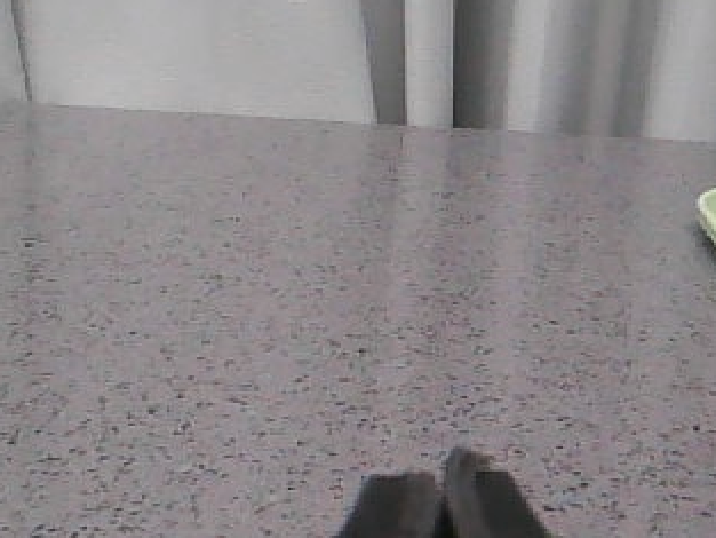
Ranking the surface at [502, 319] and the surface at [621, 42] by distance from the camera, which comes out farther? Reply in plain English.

The surface at [621, 42], I'd say.

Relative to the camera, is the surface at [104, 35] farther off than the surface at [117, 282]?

yep

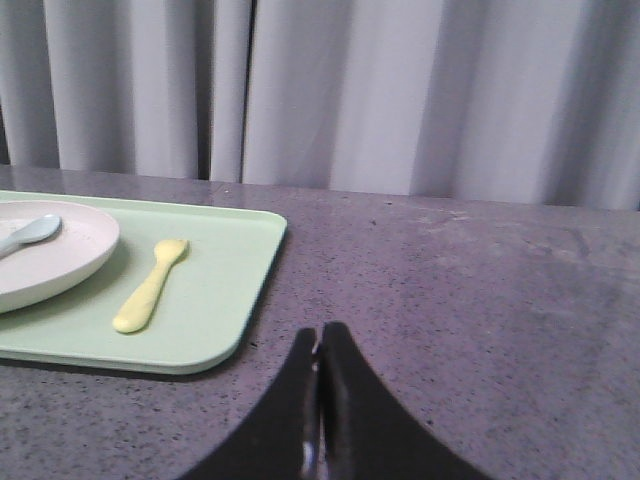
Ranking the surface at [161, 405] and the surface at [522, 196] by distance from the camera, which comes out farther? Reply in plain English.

The surface at [522, 196], I'd say.

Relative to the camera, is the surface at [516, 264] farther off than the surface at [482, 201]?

nope

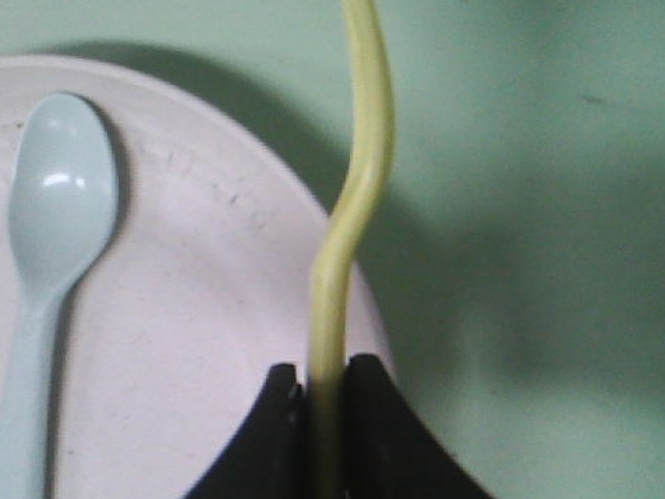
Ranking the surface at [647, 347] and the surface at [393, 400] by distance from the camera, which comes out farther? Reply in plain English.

The surface at [647, 347], I'd say.

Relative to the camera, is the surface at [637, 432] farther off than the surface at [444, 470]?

yep

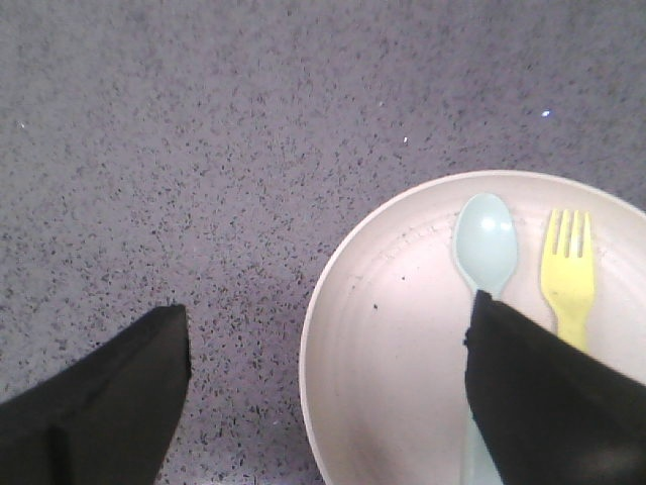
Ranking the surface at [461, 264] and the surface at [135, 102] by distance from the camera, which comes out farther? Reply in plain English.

The surface at [135, 102], I'd say.

